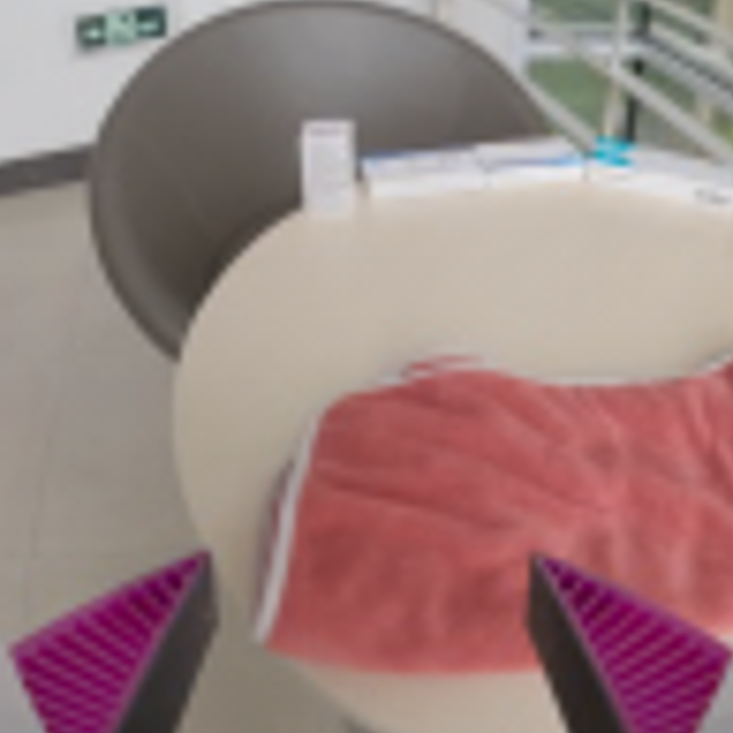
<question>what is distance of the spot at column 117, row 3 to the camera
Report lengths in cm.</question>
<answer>196.7</answer>
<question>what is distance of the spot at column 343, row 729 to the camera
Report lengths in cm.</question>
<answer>97.0</answer>
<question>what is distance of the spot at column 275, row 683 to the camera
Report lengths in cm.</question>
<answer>103.4</answer>
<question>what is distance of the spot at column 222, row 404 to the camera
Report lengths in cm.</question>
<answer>41.4</answer>
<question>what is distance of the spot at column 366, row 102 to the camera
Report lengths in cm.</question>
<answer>115.6</answer>
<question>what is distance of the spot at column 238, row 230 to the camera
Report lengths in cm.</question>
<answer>113.5</answer>
